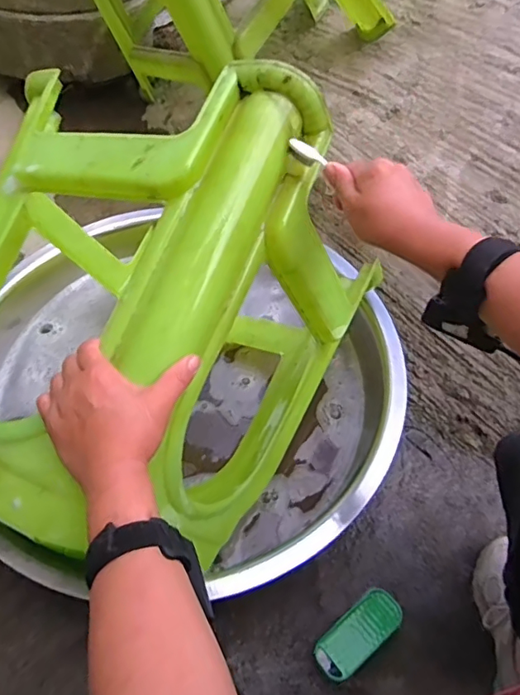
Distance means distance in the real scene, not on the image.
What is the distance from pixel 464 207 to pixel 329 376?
43.2 centimetres

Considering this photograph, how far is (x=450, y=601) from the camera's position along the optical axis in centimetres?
69.8

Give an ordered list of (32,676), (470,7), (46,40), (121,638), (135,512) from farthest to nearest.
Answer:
(46,40), (470,7), (32,676), (135,512), (121,638)

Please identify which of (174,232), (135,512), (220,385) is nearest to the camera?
(135,512)

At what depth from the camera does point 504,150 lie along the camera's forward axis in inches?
39.71

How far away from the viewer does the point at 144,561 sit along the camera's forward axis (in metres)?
0.343

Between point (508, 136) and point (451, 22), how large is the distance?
0.346 m

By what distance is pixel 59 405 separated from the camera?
435 millimetres

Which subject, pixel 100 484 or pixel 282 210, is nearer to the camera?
pixel 100 484

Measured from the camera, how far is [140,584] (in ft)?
1.074

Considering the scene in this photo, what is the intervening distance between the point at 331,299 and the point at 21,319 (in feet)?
1.883

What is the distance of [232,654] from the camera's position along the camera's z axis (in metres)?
0.659

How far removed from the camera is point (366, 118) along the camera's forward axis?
1.115 m

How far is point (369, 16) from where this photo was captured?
1134 mm

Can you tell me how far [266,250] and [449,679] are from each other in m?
0.552

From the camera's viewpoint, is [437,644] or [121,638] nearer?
[121,638]

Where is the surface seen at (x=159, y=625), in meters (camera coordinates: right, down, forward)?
(-0.058, 0.160, 0.309)

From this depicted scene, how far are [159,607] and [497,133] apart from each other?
1043 millimetres

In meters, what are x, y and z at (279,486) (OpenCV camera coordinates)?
(0.027, 0.192, 0.740)

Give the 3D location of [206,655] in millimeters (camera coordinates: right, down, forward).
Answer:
(-31, 176, 308)

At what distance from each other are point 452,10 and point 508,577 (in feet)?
3.877

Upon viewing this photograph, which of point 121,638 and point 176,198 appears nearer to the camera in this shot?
point 121,638

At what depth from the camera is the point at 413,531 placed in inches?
30.25
